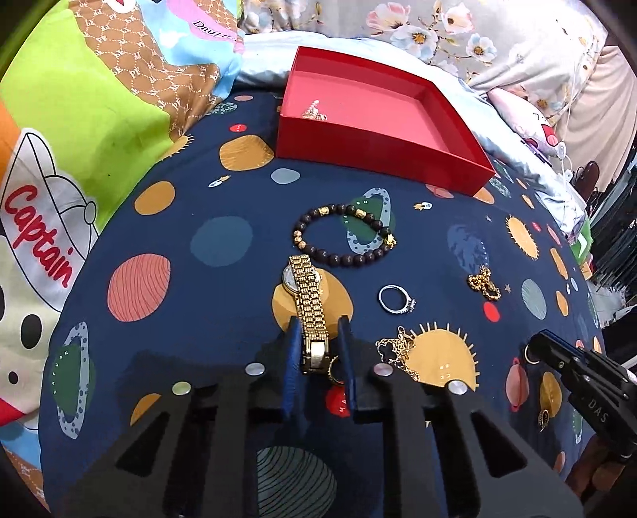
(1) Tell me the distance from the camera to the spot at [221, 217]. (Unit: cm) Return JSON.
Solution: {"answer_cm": 16}
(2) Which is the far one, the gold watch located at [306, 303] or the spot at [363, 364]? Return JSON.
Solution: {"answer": "gold watch located at [306, 303]"}
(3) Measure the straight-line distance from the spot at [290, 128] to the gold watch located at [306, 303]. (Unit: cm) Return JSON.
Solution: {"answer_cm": 14}
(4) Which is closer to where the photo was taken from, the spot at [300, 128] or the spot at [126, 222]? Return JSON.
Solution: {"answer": "spot at [126, 222]"}
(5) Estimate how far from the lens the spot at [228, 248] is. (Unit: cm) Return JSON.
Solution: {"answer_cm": 15}
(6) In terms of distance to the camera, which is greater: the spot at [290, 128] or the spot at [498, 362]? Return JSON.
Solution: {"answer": "spot at [290, 128]"}
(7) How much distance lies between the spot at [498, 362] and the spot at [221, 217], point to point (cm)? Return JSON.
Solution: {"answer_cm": 23}
